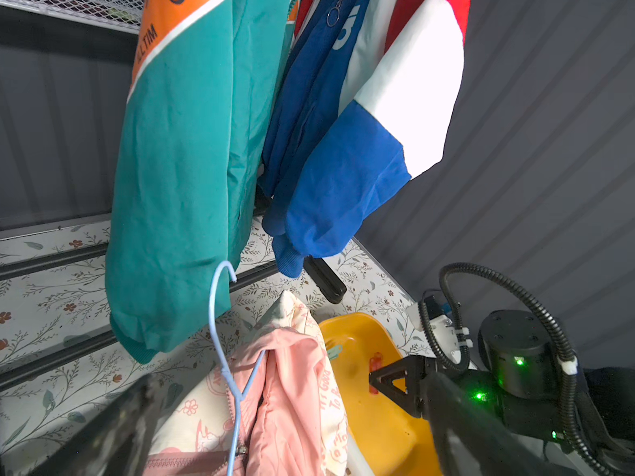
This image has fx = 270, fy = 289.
Where's the white basket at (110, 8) relative to the claw, left or right? Left.
Along the direction of approach, how far does the white basket lie ahead of the tips? (Unit: cm) Roughly is fine. 32 centimeters.
How far above or below the gripper's pointing line does the white basket sit in the in-hand camera? (Unit: cm) Roughly is fine. 16 centimeters up.
